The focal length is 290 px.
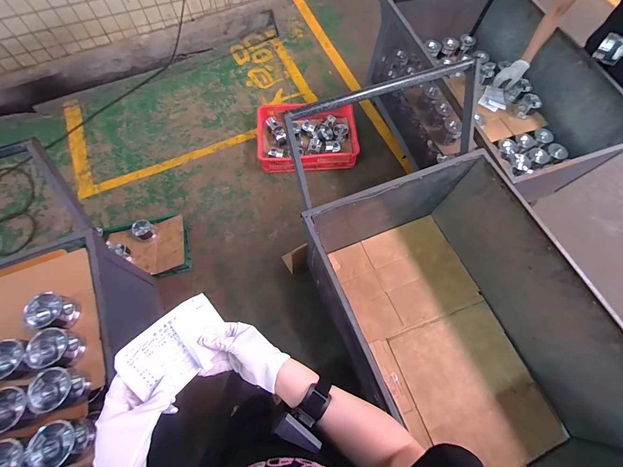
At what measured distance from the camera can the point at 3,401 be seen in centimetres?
64.3

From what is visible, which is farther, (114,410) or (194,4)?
(194,4)

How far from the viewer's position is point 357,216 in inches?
45.97

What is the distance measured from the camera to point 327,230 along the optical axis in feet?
3.68

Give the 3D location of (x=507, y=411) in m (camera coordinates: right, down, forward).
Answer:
(0.764, 0.693, 1.120)

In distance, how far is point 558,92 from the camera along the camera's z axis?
4.529ft

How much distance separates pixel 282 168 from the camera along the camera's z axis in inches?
70.76

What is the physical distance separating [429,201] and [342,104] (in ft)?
2.22

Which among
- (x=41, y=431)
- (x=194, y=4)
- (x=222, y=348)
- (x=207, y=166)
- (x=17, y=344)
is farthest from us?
(x=194, y=4)

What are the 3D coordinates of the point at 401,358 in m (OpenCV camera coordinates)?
(0.369, 0.512, 1.177)

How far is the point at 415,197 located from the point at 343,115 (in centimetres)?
95.9

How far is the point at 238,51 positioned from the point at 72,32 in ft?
3.68

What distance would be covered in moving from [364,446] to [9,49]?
2953 mm

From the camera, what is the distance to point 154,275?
1399mm

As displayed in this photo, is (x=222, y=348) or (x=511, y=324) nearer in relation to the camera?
(x=222, y=348)

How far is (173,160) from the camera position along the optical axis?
184.6 cm

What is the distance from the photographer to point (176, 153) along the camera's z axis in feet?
6.14

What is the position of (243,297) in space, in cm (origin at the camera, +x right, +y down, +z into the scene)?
(-34.6, 32.5, 145.2)

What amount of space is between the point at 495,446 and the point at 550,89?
5.289 feet

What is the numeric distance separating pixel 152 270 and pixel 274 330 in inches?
26.20

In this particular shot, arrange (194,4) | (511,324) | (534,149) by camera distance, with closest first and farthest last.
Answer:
1. (511,324)
2. (534,149)
3. (194,4)

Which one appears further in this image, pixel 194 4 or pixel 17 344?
pixel 194 4

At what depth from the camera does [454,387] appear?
1.13m
